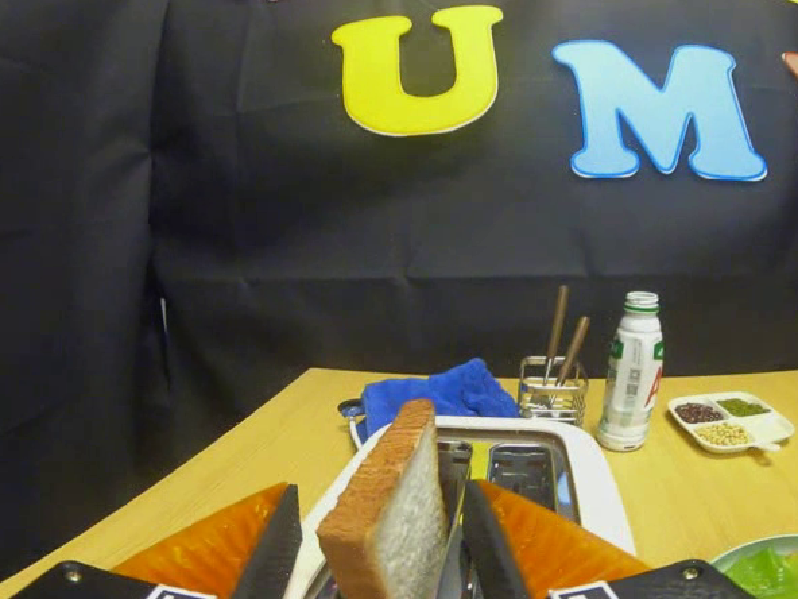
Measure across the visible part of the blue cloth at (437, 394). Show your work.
Real size ≈ 16.7 cm
Edges: (363, 405), (502, 386)
Size in pixels = √((502 - 363)² + (405 - 386)²) = 140 px
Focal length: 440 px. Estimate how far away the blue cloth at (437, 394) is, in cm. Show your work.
Distance from the camera = focal length · real size / size in pixels = 440 · 16.7 / 140 = 52.5 cm
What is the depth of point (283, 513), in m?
0.12
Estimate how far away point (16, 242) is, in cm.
55.8
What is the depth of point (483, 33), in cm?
61.6
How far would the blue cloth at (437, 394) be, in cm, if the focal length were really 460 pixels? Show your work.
Distance from the camera = focal length · real size / size in pixels = 460 · 16.7 / 140 = 54.9 cm
